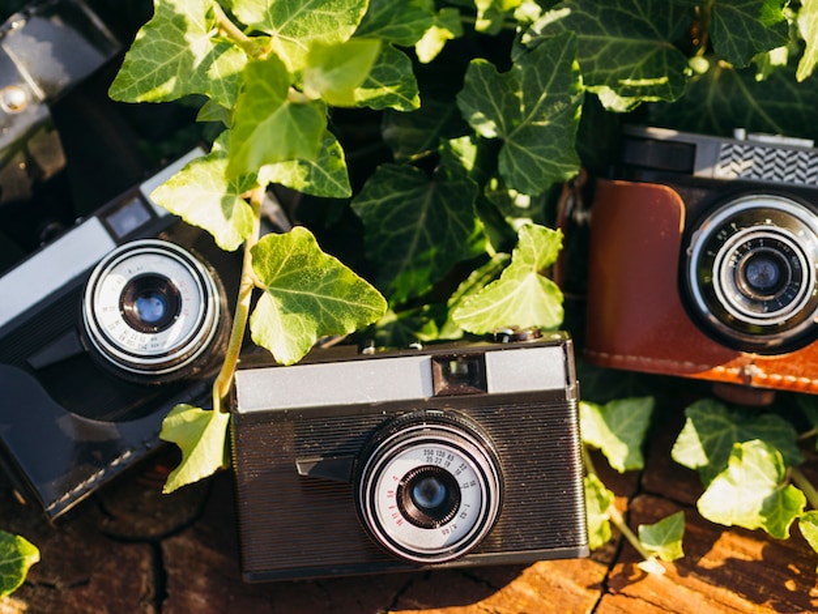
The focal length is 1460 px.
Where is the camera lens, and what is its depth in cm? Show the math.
Pixel: (429, 486)
Endpoints: (418, 562), (439, 412)
Span in pixels = √((439 − 418)² + (562 − 412)²) = 151 px
Real span ≈ 4.3 cm
Distance = focal length × real span ÷ span in pixels = 1460 × 4.3 ÷ 151 = 41.6 cm
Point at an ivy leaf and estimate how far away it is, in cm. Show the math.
Pixel: (528, 113)
Endpoints: (525, 54), (535, 193)
Span in pixels = √((535 − 525)² + (193 − 54)²) = 139 px
Real span ≈ 4.2 cm
Distance = focal length × real span ÷ span in pixels = 1460 × 4.2 ÷ 139 = 44.1 cm
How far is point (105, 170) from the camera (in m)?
0.49
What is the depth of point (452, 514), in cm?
41.5
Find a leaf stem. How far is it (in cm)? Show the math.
Pixel: (239, 306)
Endpoints: (218, 410), (263, 188)
Span in pixels = √((263 − 218)² + (410 − 188)²) = 227 px
Real span ≈ 6.4 cm
Distance = focal length × real span ÷ span in pixels = 1460 × 6.4 ÷ 227 = 41.2 cm
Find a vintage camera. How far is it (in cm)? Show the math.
Pixel: (408, 459)
Endpoints: (235, 474), (578, 443)
Span in pixels = √((578 − 235)² + (474 − 443)²) = 344 px
Real span ≈ 9.8 cm
Distance = focal length × real span ÷ span in pixels = 1460 × 9.8 ÷ 344 = 41.6 cm
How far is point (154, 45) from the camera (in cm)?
39.2
